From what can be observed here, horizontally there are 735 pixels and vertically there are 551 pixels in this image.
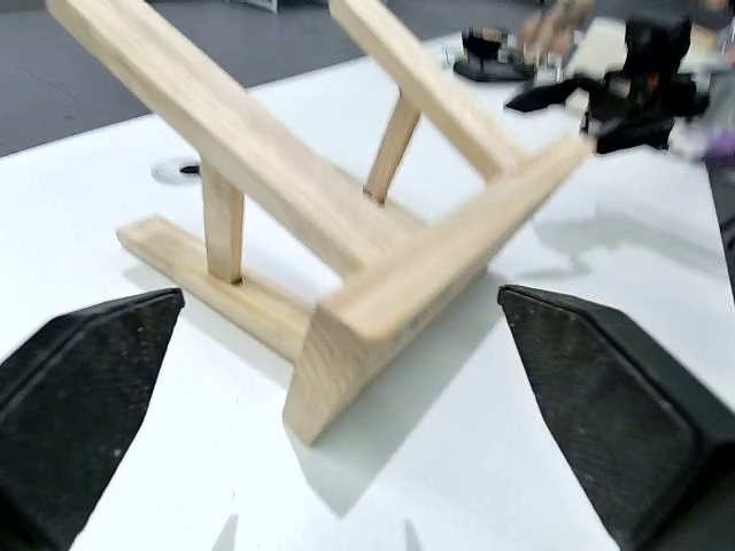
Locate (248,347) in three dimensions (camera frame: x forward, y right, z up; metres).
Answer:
(0.248, -0.082, -0.042)

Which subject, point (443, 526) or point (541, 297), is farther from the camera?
point (443, 526)

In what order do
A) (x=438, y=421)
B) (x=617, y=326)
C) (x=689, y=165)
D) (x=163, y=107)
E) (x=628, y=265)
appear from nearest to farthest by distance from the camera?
(x=617, y=326), (x=163, y=107), (x=438, y=421), (x=628, y=265), (x=689, y=165)

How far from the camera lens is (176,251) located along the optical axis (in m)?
0.284

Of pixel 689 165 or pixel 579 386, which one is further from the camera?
pixel 689 165

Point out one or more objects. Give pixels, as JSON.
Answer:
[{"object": "stool", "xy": [378, 248]}]

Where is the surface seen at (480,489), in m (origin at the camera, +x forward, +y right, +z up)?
(0.203, 0.069, -0.118)

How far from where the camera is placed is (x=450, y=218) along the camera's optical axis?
17.8 centimetres

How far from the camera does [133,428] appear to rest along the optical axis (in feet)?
0.256

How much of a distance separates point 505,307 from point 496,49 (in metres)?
0.959

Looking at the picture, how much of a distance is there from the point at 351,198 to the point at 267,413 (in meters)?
0.143

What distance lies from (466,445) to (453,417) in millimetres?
19

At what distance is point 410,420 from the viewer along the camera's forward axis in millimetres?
227

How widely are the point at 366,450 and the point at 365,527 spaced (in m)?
0.039

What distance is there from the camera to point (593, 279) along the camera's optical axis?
35.1 cm

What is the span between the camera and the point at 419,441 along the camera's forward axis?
219 millimetres

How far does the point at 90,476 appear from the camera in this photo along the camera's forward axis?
65mm

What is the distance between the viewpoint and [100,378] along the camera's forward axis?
0.221ft
